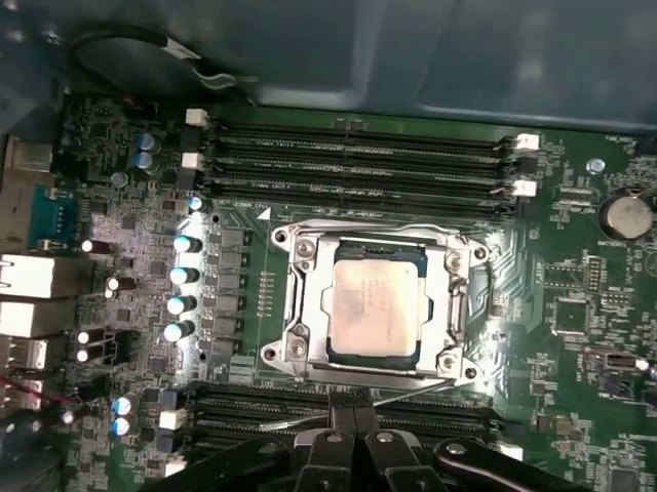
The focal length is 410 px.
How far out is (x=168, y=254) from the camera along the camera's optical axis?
0.20 metres

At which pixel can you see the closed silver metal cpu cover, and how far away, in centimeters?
(307, 297), 18.6 centimeters

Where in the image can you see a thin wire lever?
(412, 393)

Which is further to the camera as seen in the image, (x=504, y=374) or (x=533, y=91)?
(x=504, y=374)

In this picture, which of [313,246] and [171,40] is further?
[313,246]

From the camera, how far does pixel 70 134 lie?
0.19 m

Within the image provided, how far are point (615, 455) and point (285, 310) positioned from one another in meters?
0.17

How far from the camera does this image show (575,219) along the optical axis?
191mm

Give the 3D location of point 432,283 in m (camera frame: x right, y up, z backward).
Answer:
(0.048, -0.015, -0.184)

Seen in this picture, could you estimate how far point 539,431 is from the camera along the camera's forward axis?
7.34 inches

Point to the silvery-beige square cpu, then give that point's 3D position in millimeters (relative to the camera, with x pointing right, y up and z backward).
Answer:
(372, 303), at (21, -24, -183)

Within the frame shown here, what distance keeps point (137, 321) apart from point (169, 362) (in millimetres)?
25

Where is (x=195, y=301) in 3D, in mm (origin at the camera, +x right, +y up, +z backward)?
(-62, -25, -193)

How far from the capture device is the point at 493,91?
16.7 cm

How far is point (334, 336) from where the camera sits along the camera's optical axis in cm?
18.3

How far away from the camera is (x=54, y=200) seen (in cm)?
19.3

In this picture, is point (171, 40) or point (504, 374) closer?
point (171, 40)

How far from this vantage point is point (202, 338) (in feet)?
0.63

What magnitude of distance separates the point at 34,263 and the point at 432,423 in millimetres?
186
